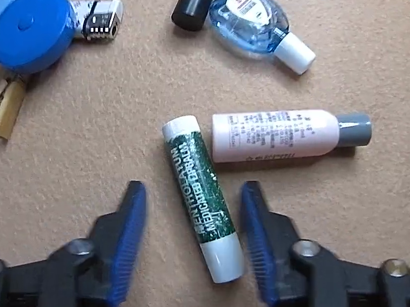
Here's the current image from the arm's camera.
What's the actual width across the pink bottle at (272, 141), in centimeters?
2 cm
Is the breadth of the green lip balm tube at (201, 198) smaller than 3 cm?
Yep
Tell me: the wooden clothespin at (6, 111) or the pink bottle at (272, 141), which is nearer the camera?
The pink bottle
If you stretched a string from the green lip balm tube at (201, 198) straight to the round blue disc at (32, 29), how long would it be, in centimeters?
11 cm
